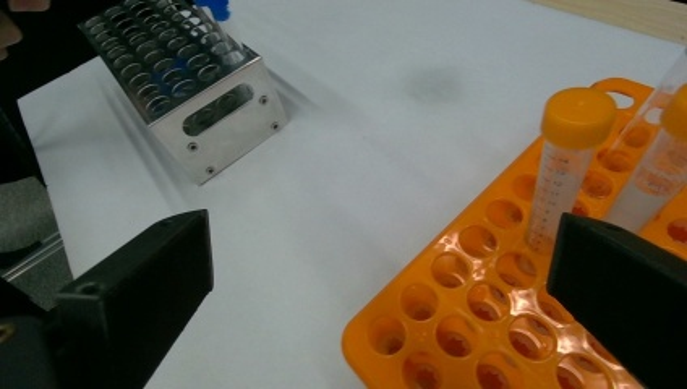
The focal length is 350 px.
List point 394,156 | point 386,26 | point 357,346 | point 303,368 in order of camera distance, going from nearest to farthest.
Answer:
1. point 357,346
2. point 303,368
3. point 394,156
4. point 386,26

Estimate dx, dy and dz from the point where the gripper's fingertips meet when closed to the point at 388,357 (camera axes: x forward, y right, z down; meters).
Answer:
(0.047, 0.012, 0.065)

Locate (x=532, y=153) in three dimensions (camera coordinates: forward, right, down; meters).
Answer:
(0.206, 0.112, -0.025)

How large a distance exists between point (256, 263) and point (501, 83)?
0.257 meters

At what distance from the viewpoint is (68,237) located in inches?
12.17

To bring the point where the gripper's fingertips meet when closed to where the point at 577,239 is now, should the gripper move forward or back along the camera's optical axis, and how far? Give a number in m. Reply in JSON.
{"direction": "back", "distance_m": 0.030}

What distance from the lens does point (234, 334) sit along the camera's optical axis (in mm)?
230

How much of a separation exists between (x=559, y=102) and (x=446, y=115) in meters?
0.186

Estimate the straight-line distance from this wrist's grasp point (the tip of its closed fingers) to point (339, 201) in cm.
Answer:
16.1

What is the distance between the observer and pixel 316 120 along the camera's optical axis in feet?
1.081

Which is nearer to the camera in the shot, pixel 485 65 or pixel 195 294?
pixel 195 294

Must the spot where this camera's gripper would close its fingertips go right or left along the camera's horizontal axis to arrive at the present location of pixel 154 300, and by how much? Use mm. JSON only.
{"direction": "left", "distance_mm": 46}

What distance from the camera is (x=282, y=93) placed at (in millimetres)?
364

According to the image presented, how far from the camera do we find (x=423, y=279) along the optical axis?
0.176 m

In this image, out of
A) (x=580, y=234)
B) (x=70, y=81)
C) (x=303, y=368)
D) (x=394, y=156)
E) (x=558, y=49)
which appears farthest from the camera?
(x=70, y=81)

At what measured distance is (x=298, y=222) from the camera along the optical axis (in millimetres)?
270

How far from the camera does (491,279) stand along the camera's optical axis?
17.0 centimetres

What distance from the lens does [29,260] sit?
3.910 feet

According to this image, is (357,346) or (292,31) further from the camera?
(292,31)

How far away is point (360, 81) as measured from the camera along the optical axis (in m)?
0.349

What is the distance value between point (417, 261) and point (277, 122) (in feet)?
0.661

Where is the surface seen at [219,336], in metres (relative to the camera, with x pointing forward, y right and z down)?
(0.231, -0.081, 0.093)

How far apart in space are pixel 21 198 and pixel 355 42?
5.512 feet

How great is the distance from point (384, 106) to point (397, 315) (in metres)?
0.207

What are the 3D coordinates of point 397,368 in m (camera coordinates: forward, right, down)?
(0.157, 0.025, 0.077)

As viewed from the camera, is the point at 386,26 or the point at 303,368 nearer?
the point at 303,368

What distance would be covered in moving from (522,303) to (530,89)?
210mm
